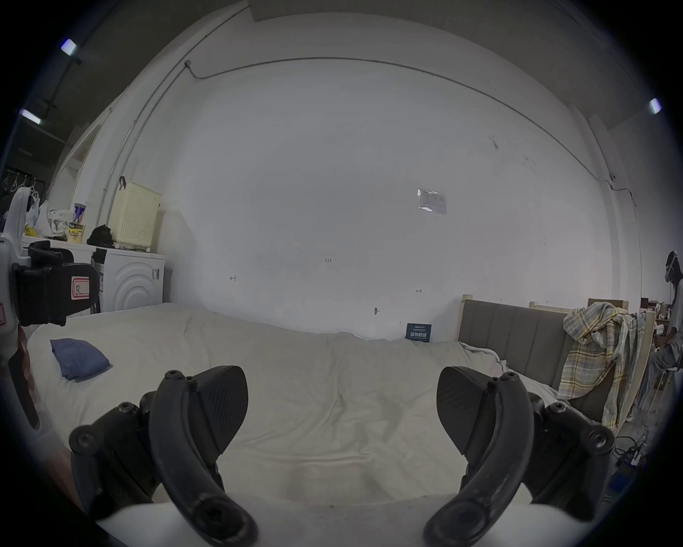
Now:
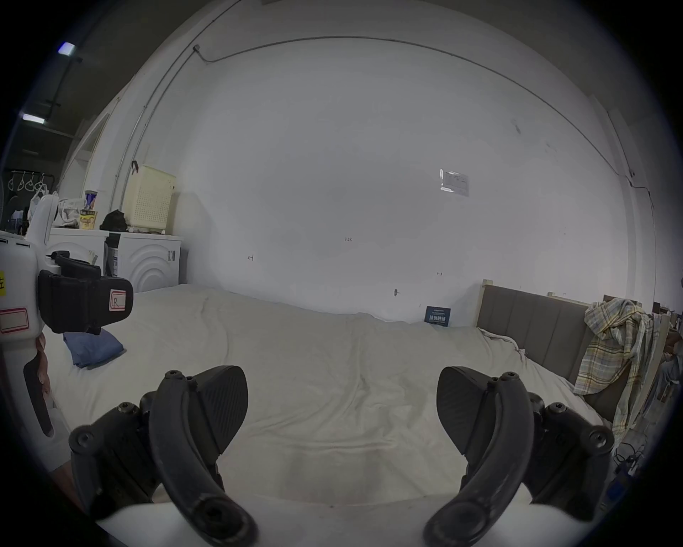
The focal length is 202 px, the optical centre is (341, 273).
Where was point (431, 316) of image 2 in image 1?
[412, 333]
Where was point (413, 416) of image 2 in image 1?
[389, 431]
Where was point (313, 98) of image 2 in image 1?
[296, 120]
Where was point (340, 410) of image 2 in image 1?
[317, 426]
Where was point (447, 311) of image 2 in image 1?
[428, 327]
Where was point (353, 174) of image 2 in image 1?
[333, 196]
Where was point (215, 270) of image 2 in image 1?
[198, 290]
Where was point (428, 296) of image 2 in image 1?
[408, 313]
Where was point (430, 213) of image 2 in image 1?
[408, 233]
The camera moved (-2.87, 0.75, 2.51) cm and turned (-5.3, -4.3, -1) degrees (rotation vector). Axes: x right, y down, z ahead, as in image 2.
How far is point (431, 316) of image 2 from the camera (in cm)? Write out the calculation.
Match in image 1: (412, 333)
Lens distortion: too large to triangulate
Estimated depth ≈ 120.6 cm
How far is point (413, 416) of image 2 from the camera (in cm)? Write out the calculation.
Match in image 1: (389, 431)
Lens distortion: too large to triangulate
Estimated depth ≈ 35.9 cm
